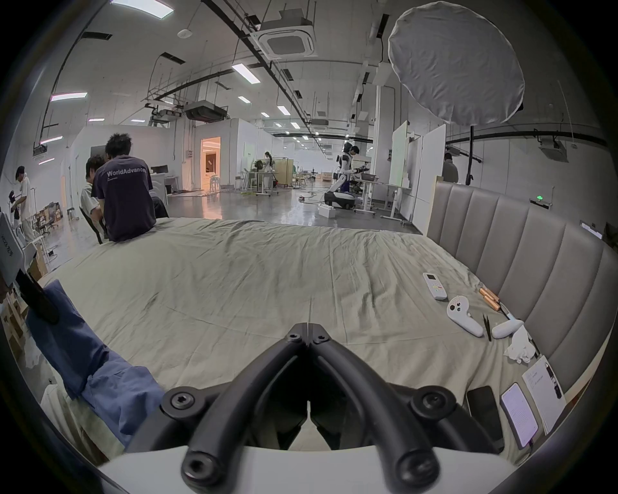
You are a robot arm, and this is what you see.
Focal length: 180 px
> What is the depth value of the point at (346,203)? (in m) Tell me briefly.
About 4.01 m from the camera.
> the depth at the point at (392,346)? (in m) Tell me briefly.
Roughly 0.31 m.
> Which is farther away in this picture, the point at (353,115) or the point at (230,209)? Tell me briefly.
The point at (353,115), I'd say.
